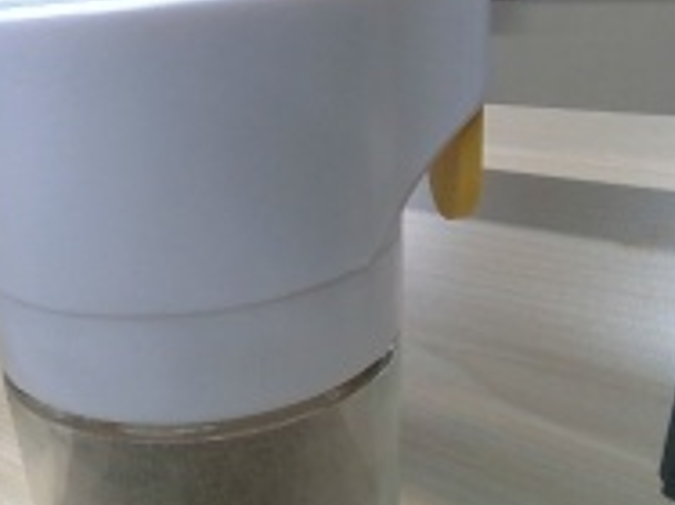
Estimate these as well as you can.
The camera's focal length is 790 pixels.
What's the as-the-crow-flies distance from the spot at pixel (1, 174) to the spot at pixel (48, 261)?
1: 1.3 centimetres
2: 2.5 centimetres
1: 1.3 centimetres
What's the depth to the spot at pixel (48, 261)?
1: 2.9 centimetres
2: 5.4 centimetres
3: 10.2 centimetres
3: 10.2 centimetres
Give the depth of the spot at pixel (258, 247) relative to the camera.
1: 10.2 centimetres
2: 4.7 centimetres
1: 10.2 centimetres
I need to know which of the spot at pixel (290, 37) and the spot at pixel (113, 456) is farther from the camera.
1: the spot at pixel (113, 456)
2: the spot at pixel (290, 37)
1: the spot at pixel (113, 456)
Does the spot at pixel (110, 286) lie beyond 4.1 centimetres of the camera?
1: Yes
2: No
1: Yes
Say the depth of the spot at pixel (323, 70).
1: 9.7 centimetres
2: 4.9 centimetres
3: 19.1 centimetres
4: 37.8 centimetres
1: 9.7 centimetres
